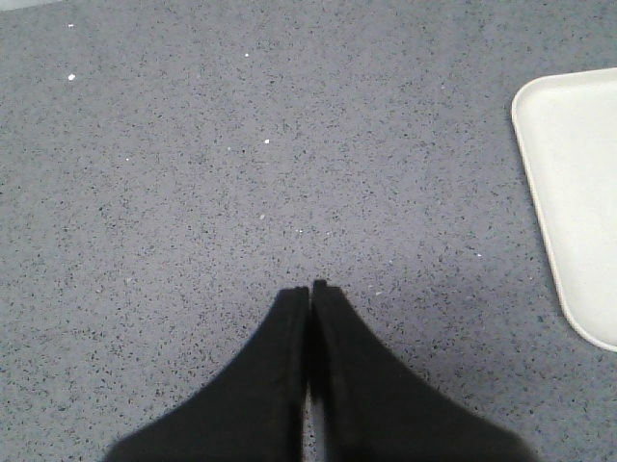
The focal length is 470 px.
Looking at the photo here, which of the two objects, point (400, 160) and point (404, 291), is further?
point (400, 160)

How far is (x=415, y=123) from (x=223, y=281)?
21.1 centimetres

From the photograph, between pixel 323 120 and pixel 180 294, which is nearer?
pixel 180 294

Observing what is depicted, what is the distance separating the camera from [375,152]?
0.405m

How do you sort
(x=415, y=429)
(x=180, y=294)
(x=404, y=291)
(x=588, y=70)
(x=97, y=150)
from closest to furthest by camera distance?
(x=415, y=429) < (x=404, y=291) < (x=180, y=294) < (x=588, y=70) < (x=97, y=150)

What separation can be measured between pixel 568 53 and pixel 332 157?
8.85 inches

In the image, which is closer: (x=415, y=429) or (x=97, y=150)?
(x=415, y=429)

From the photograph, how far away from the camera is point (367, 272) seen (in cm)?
36.2

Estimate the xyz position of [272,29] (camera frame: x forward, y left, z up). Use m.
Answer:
(0.485, 0.038, 0.184)

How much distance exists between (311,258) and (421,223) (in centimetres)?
9.1

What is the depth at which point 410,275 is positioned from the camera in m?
0.355

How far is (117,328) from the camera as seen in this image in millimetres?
374

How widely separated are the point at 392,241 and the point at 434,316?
6.4cm

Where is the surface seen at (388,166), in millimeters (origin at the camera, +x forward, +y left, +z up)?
(397, -66, 37)

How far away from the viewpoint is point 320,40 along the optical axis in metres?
0.468

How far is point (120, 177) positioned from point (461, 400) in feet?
1.108

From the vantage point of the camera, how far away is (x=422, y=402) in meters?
0.071

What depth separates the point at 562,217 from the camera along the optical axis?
1.160 ft

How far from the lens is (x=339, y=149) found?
1.351ft

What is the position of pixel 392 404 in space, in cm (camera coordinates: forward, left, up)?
(7.0, -1.2, -2.9)

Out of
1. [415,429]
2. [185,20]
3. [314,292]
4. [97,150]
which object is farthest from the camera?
[185,20]

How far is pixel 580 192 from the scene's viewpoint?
35.9cm

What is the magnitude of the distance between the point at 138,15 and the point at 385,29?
0.272 metres
